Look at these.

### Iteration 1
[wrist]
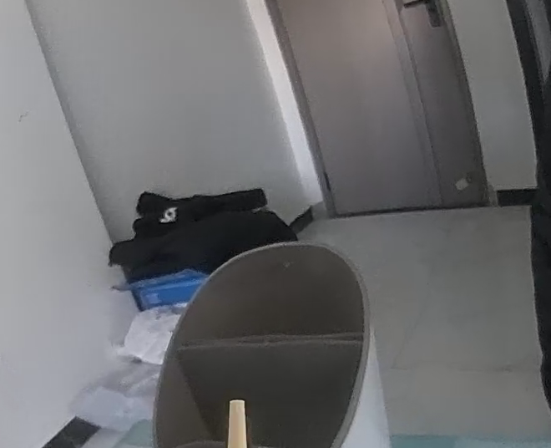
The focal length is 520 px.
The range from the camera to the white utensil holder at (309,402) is twenty-three centimetres.
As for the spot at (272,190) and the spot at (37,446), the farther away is the spot at (272,190).

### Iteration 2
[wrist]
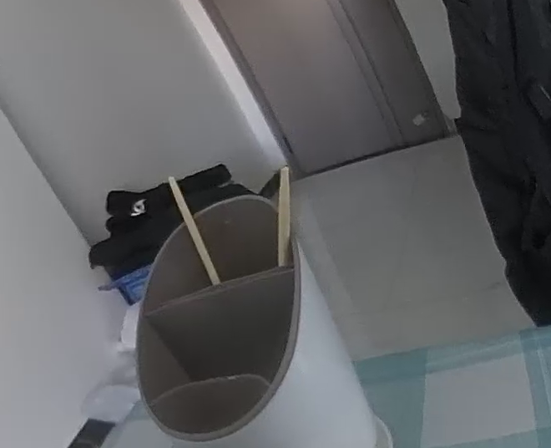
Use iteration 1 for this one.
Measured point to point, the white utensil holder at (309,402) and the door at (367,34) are two hundred thirty-five centimetres apart.

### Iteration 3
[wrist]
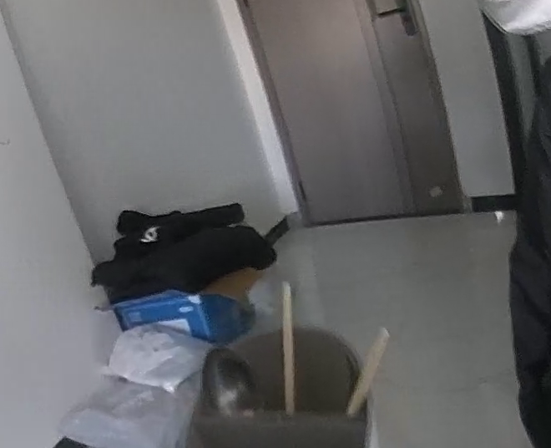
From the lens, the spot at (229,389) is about twenty-eight centimetres away.
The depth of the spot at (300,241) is two hundred forty-eight centimetres.
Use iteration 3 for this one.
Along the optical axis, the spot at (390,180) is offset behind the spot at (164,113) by sixty-one centimetres.
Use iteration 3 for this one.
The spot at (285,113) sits two hundred fifty-eight centimetres from the camera.
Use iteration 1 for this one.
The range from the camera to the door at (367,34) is two hundred thirty-one centimetres.
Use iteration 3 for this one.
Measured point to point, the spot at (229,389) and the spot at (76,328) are one hundred fifteen centimetres apart.
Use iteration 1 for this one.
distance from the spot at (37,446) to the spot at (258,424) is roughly one hundred eight centimetres
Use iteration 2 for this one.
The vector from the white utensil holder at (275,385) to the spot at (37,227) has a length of one hundred twenty-four centimetres.
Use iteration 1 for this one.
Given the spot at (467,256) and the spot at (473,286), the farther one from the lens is the spot at (467,256).
